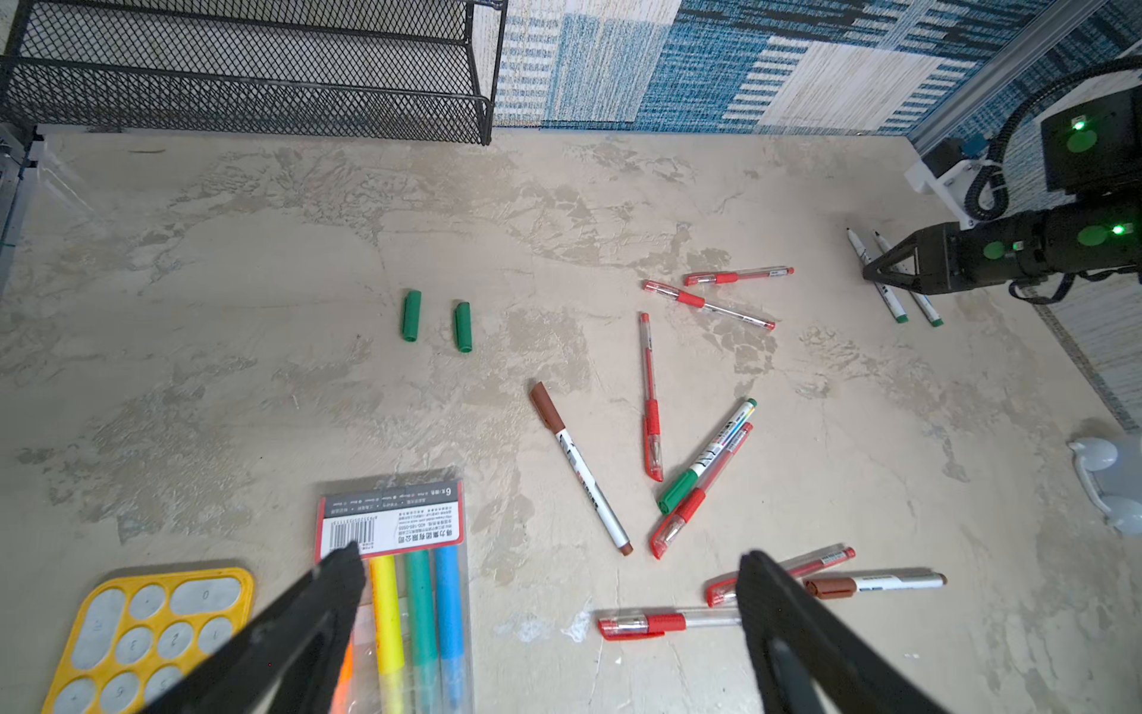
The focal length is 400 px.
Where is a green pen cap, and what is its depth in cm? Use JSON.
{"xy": [461, 321], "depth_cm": 34.7}
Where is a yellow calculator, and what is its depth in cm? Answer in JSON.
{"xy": [152, 623], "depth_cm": 22.6}
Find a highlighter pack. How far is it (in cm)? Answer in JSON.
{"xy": [406, 673], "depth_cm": 24.1}
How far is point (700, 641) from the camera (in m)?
0.293
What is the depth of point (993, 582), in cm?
36.8
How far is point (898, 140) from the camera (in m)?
0.661
